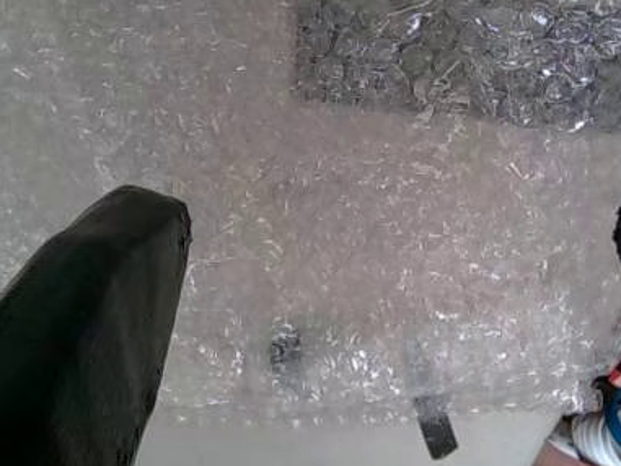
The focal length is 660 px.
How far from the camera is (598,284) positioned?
0.811ft

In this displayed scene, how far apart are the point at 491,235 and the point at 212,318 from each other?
0.12 meters

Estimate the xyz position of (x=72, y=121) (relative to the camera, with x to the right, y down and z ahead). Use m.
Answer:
(-0.076, -0.036, 0.216)

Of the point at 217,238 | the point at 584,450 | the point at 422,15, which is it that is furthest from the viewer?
the point at 584,450

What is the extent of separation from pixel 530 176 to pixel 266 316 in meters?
0.12

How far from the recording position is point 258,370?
292 millimetres

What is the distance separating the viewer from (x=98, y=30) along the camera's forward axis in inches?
7.65

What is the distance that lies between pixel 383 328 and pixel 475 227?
0.06 metres

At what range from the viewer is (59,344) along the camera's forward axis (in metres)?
0.07

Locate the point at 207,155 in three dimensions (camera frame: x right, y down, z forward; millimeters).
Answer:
(-33, -26, 220)

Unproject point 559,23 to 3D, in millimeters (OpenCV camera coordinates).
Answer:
(71, -59, 179)

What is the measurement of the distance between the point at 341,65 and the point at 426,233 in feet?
0.24

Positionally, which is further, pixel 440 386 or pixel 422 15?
pixel 440 386

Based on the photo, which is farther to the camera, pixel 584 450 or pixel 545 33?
pixel 584 450

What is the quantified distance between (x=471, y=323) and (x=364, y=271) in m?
0.05

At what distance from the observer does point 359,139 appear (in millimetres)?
212

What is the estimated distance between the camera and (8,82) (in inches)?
8.25

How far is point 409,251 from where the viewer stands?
0.789 ft

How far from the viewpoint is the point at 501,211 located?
0.23 meters

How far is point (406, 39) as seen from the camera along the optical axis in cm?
18.6

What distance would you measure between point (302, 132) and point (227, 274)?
7.1 cm

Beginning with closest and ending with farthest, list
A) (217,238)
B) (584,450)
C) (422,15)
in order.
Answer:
(422,15) < (217,238) < (584,450)

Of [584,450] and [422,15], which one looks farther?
[584,450]
